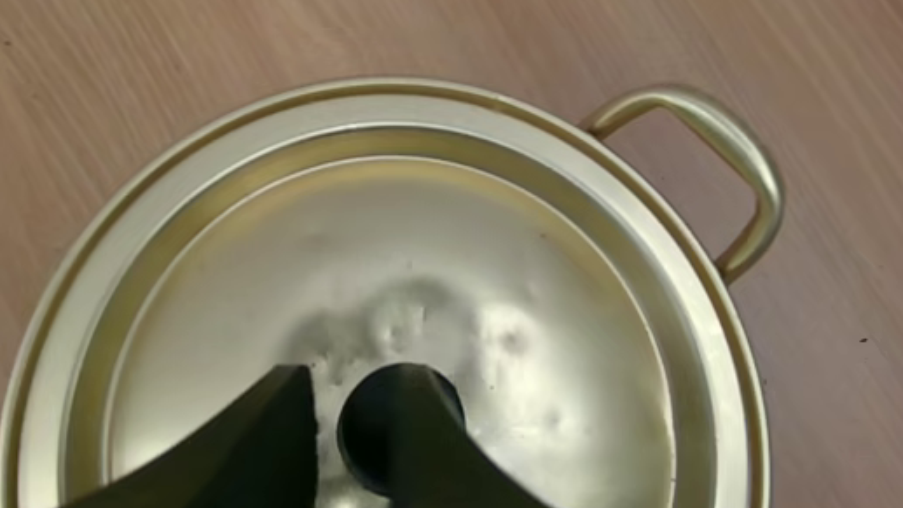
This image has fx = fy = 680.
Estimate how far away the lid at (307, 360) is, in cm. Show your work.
Physical size ~ 16.7 cm
Endpoints: (18, 360), (750, 360)
Apparent size = 750 - 18 = 732 px
Depth = focal length * physical size / apparent size = 680 * 16.7 / 732 = 15.5 cm
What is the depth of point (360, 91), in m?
0.17
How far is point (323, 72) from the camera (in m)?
0.26
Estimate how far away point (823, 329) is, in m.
0.24
